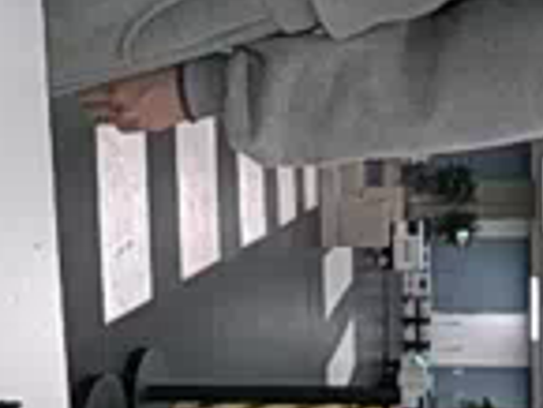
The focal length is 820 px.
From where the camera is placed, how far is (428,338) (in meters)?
13.334

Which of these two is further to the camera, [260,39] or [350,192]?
[350,192]

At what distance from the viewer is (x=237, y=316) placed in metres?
4.081

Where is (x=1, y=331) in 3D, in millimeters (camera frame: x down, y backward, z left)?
(88, -576, 186)

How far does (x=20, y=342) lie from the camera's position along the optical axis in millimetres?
599

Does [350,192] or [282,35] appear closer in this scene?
[282,35]

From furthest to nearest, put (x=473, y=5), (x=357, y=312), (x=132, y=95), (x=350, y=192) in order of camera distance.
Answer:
(x=357, y=312) → (x=350, y=192) → (x=132, y=95) → (x=473, y=5)

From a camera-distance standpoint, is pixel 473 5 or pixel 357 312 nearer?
pixel 473 5

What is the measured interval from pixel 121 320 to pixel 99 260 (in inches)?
10.12

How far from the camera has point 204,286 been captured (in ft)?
11.712

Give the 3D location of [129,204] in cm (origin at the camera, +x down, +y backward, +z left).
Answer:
(-0.1, -275.4, 47.2)

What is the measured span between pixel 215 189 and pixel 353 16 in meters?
3.081

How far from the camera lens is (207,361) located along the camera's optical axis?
141.91 inches

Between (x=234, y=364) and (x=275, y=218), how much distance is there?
45.82 inches

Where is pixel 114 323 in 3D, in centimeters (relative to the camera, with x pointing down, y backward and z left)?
(38.1, -263.6, 49.8)

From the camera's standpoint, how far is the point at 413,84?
2.312 feet

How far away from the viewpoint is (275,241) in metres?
4.938

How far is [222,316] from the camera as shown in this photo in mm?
3830

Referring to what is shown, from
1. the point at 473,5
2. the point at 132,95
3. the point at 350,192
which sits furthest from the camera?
the point at 350,192

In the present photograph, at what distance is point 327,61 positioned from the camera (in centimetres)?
72.3

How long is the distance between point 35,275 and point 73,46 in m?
0.208

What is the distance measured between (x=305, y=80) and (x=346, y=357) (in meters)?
7.578

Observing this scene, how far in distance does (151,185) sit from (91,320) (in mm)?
653
